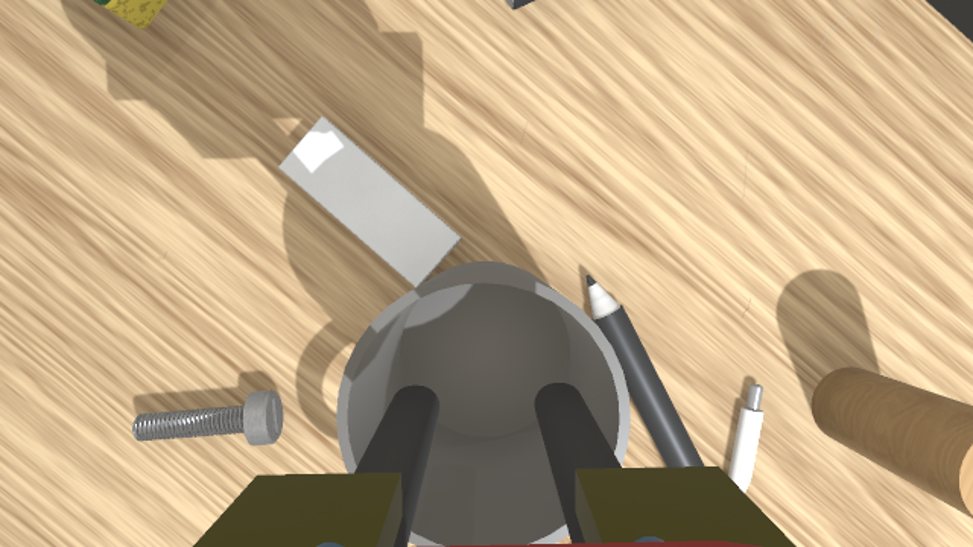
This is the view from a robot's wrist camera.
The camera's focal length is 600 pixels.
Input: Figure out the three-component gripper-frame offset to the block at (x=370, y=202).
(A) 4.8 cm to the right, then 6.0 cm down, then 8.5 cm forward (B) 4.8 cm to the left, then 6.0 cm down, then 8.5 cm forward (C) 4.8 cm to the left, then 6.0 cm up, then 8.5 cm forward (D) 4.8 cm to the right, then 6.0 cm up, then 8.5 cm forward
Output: (C)
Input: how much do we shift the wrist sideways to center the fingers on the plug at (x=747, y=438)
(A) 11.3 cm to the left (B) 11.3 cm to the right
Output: (B)
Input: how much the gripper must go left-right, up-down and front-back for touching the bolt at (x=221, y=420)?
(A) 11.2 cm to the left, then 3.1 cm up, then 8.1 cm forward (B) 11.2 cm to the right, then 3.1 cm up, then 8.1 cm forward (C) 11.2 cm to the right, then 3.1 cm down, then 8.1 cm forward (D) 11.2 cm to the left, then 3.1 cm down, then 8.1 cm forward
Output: (D)
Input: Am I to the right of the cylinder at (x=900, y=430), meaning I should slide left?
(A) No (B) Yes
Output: (A)
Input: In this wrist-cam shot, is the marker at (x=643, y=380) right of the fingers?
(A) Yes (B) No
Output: (A)
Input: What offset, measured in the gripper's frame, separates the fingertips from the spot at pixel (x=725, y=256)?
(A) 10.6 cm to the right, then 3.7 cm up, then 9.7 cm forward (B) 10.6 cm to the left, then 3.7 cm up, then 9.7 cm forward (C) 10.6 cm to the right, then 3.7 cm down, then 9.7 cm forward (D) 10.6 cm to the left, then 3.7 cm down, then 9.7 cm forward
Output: (A)
